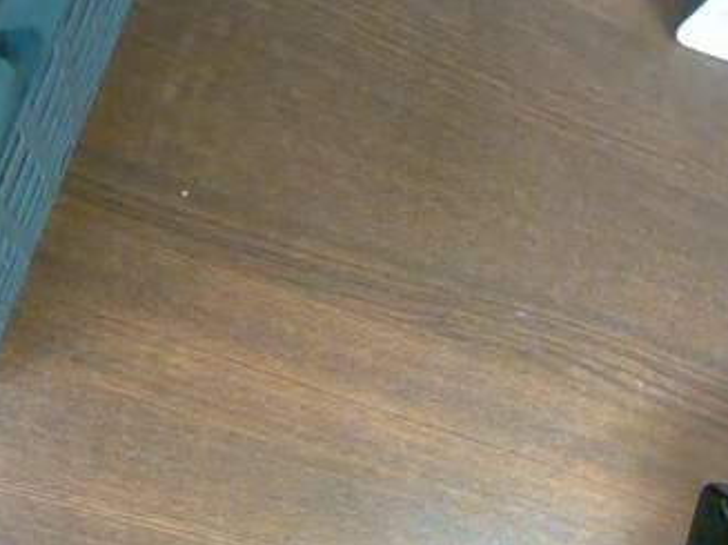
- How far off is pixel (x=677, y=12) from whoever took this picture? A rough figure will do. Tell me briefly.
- Somewhere near 23 in.
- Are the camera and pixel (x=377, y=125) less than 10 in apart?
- no
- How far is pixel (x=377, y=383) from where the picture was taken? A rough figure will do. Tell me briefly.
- Somewhere near 19 in.
